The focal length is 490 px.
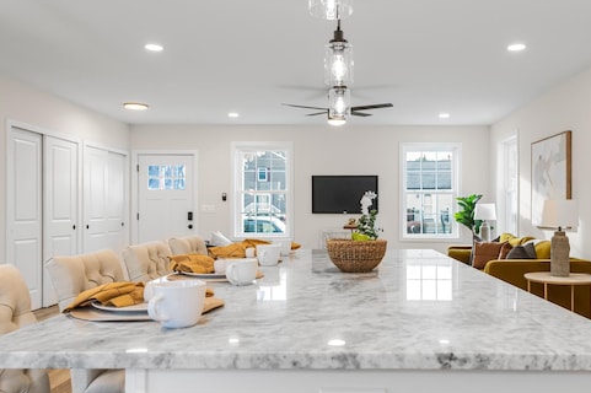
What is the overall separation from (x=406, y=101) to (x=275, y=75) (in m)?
1.83

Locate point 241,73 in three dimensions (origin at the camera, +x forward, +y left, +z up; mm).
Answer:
(4945, 519, 1203)

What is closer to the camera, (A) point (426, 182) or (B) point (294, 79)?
(B) point (294, 79)

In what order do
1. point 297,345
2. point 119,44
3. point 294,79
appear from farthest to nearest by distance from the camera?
1. point 294,79
2. point 119,44
3. point 297,345

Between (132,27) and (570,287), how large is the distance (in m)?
4.08

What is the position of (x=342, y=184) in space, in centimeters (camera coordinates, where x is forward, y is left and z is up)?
(761, -73, 18)

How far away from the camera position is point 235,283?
1.61m

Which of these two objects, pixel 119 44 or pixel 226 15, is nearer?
pixel 226 15

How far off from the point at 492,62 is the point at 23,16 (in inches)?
146

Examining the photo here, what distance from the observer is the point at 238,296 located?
55.1 inches

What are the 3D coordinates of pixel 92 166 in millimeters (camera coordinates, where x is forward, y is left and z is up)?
(6962, 2729, 400)

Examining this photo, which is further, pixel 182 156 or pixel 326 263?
pixel 182 156

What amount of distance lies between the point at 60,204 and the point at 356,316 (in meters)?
5.94

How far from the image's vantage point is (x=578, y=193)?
4570 mm

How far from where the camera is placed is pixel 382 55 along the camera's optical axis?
4.29 meters

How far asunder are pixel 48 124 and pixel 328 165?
12.4 feet

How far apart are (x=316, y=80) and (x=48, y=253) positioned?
365 cm

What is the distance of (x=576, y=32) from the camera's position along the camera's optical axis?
142 inches

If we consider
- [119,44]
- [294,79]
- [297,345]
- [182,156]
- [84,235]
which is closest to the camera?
[297,345]

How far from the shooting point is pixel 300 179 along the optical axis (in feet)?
25.4

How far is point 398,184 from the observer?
24.9 feet

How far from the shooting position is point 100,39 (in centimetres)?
410

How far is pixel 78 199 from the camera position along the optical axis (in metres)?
6.58
